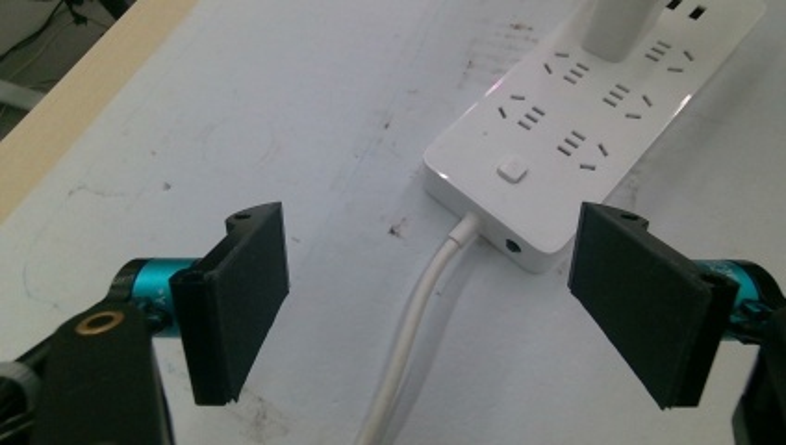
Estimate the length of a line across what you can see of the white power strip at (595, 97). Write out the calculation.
Actual span ≈ 8.4 cm
Endpoints: (538, 49), (649, 143)
Apparent span = sqrt((649 - 538)^2 + (143 - 49)^2) = 145 px
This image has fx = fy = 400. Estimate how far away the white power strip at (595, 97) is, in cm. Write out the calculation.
Distance from the camera = focal length * actual span / apparent span = 400 * 8.4 / 145 = 23.2 cm
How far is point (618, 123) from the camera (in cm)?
21.3
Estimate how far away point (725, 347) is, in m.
0.19
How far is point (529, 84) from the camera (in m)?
0.23
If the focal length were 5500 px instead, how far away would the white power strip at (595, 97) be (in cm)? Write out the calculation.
Distance from the camera = focal length * actual span / apparent span = 5500 * 8.4 / 145 = 318.6 cm
